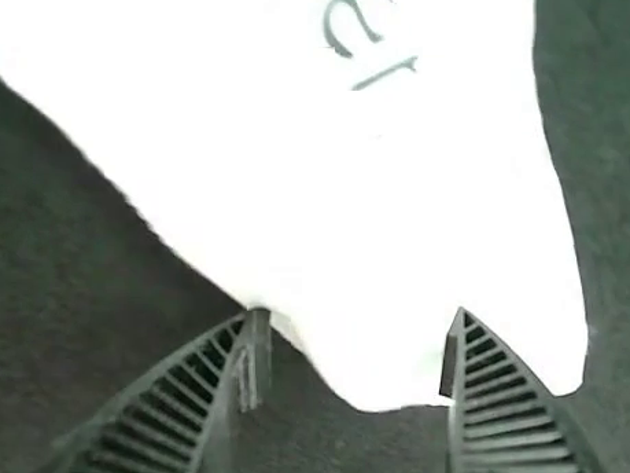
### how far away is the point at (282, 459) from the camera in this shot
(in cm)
16.2

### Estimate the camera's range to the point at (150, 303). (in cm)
13.7

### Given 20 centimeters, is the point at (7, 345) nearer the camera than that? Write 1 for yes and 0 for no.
1

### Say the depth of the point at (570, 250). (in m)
0.140

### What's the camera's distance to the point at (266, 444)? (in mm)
159

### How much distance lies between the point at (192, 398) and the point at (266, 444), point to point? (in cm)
6.2

